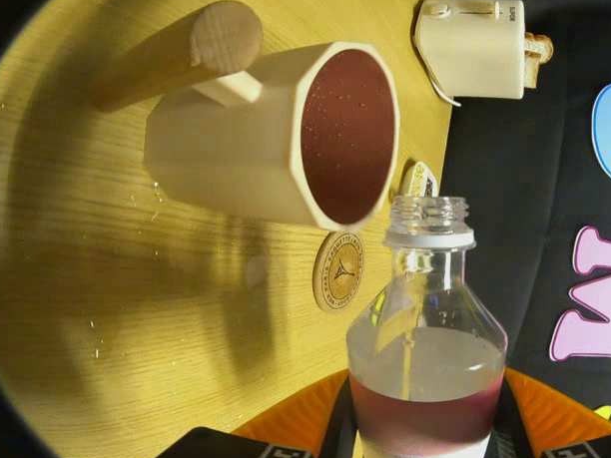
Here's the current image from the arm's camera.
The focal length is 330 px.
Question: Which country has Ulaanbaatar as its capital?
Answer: Mongolia

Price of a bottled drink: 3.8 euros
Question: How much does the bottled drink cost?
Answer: 3.8 euros

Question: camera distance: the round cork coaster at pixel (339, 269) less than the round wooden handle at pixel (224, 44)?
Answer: no

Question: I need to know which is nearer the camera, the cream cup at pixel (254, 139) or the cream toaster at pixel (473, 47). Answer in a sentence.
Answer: The cream cup is closest.

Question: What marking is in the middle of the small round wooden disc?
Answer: A dark Eiffel Tower-like design

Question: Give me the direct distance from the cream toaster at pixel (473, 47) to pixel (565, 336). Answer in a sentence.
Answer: The distance is about 26.9 in.

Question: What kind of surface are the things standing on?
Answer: A light wooden tabletop

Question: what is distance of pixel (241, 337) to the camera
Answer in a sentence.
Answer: The depth is 8.1 in.

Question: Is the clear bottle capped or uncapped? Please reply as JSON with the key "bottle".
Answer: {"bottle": "uncapped"}

